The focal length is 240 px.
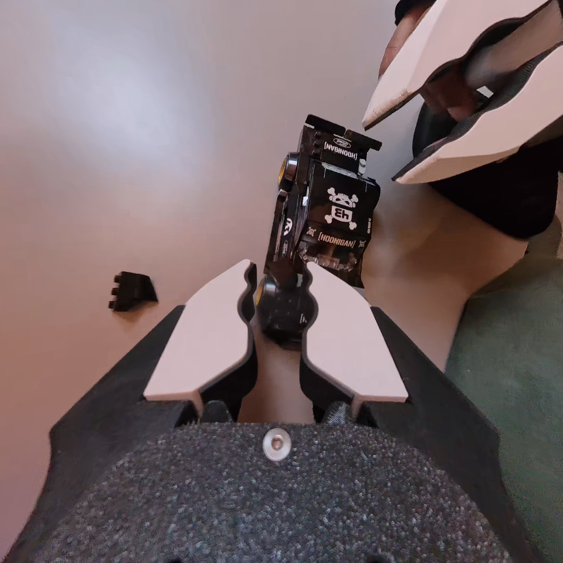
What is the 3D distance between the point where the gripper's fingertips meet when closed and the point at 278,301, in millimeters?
24

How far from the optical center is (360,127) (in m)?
0.226

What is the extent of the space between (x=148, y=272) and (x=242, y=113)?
5.86 inches

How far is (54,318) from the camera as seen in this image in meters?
0.141

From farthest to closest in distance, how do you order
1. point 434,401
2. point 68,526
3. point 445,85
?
point 445,85
point 434,401
point 68,526

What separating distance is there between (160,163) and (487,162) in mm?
201

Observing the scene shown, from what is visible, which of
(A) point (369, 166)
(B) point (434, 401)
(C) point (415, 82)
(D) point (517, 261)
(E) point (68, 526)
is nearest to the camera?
(E) point (68, 526)

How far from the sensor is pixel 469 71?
5.68 inches

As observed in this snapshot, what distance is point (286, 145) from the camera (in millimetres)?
202

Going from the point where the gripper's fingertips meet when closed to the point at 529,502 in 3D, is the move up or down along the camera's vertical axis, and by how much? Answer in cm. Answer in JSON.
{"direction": "down", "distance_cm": 14.2}

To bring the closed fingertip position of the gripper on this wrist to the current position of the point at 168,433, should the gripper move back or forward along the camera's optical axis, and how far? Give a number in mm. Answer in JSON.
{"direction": "back", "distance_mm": 93}

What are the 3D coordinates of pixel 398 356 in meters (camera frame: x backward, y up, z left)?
(-0.074, -0.023, -0.037)

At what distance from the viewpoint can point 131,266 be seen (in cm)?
15.7

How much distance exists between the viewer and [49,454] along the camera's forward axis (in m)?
0.125

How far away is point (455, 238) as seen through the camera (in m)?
0.239

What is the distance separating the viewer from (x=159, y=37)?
185 millimetres

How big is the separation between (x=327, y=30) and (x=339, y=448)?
338 mm

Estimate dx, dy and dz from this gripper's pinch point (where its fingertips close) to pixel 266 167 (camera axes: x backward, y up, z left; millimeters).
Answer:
(-51, 85, 11)

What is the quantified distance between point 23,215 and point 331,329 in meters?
0.195

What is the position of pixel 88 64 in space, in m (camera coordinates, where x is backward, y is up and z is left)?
(-0.168, 0.154, 0.137)

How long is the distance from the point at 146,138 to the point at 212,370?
0.183 m

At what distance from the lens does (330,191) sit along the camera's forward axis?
158 millimetres

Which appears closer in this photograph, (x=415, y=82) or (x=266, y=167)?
(x=415, y=82)

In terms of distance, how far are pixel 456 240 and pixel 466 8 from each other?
18.7cm

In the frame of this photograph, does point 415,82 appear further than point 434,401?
Yes

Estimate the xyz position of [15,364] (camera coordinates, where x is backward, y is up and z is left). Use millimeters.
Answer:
(-133, -47, 150)

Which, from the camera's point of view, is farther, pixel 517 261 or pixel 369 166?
pixel 517 261
